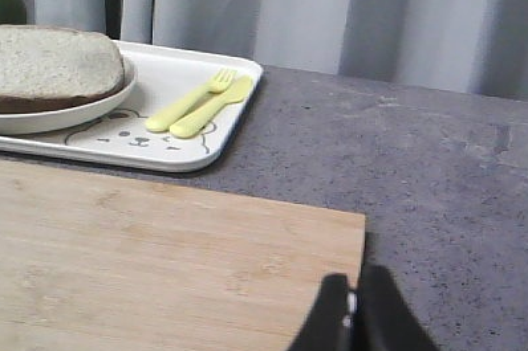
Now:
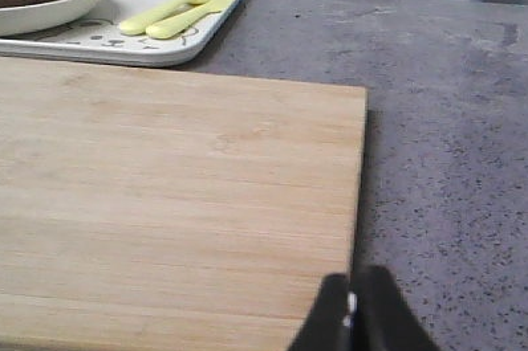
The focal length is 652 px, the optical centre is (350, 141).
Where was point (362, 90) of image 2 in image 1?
[362, 217]
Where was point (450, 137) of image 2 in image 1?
[437, 268]
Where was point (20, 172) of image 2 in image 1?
[63, 313]
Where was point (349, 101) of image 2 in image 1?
[350, 231]
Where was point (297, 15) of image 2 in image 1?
[307, 106]
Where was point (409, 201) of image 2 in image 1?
hidden
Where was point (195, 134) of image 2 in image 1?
[213, 270]
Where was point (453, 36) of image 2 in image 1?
[449, 139]
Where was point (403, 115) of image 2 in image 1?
[397, 241]
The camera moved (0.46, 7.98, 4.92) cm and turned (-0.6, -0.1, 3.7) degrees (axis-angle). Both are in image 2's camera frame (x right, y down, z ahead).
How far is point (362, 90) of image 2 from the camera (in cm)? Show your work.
Same point in image 1: (362, 217)
Lens distortion: small
Without the rotation = (362, 217) rotated by (0.6, 0.1, -3.7) degrees = (368, 209)
Disparity in y = 209 - 90 = 119 px
Pixels from centre = 209 - 141 = 68 px
Depth = (focal length * move down - pixels from centre * move ahead) / disparity = (652 * 7.98 - 68 * 4.92) / 119 = (5202.96 - 334.56) / 119 = 4868.4 / 119 = 40.9 cm
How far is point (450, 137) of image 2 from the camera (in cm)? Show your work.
Same point in image 1: (437, 268)
Lens distortion: small
Without the rotation = (437, 268) rotated by (0.6, 0.1, -3.7) degrees = (446, 255)
Disparity in y = 255 - 137 = 118 px
Pixels from centre = 255 - 141 = 114 px
Depth = (focal length * move down - pixels from centre * move ahead) / disparity = (652 * 7.98 - 114 * 4.92) / 118 = (5202.96 - 560.88) / 118 = 4642.08 / 118 = 39.3 cm
